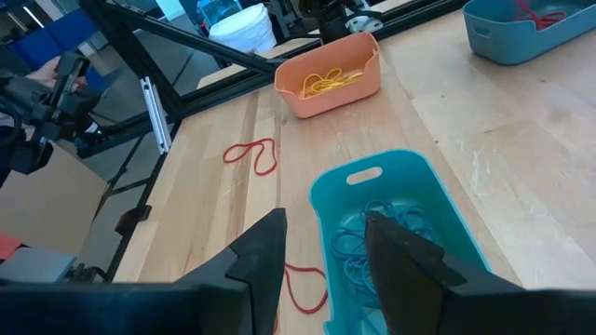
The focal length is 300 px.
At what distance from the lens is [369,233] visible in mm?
98

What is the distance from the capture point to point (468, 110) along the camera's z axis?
1.136ft

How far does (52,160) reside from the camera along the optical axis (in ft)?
6.824

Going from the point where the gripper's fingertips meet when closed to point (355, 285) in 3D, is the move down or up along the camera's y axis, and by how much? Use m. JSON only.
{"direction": "down", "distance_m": 0.075}

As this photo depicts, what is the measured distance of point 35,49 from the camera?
9.450ft

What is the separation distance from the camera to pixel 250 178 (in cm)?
41.3

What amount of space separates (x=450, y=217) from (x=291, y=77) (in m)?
0.352

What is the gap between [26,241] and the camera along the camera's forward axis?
1692mm

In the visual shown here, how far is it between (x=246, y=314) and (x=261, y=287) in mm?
11

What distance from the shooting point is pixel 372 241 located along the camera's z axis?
0.096m

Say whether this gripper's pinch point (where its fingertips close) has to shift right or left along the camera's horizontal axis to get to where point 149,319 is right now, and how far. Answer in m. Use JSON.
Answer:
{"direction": "left", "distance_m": 0.028}

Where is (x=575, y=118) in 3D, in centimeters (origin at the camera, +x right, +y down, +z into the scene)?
(26.4, -4.9, 28.5)

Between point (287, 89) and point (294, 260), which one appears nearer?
point (294, 260)

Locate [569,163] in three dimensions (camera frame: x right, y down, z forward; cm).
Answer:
(23.4, -0.6, 25.8)

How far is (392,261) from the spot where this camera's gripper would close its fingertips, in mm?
32

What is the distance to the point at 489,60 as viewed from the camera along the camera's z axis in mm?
393

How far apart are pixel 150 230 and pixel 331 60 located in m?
0.374

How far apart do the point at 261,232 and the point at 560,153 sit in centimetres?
30.8

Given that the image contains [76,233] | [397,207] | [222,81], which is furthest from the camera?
[76,233]

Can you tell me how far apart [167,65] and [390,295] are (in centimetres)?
411.6

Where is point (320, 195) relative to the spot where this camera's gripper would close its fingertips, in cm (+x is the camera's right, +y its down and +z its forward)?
(1.0, 0.5, 16.9)

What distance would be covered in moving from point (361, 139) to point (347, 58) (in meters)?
0.170

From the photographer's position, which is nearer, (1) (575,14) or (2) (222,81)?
(1) (575,14)

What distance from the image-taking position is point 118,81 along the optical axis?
3779 mm

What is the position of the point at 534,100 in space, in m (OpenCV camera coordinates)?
(0.252, -0.074, 0.319)

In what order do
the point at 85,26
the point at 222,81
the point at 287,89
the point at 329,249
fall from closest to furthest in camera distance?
the point at 329,249, the point at 287,89, the point at 222,81, the point at 85,26
